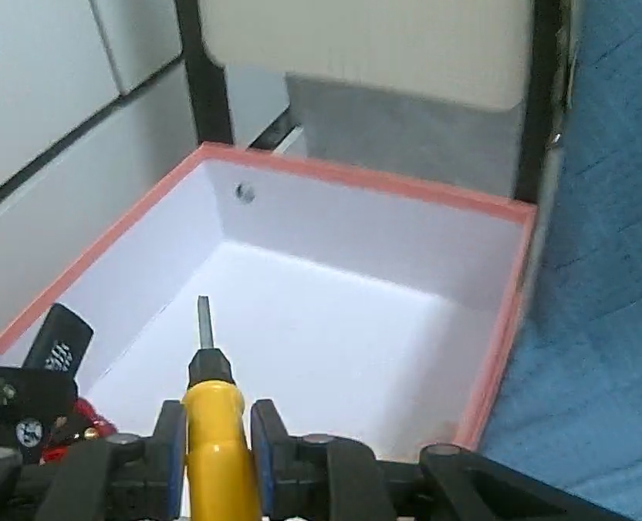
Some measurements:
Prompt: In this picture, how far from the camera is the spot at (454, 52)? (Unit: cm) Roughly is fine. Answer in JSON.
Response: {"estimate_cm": 37}

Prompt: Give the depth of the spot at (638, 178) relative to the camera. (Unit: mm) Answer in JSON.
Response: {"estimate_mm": 336}

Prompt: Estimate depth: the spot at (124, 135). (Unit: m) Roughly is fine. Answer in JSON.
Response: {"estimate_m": 0.68}

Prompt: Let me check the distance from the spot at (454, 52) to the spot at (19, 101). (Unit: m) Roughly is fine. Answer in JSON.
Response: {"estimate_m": 0.43}

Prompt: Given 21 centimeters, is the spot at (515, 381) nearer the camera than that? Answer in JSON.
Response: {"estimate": false}

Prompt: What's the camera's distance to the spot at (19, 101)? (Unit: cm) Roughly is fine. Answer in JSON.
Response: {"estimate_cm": 52}

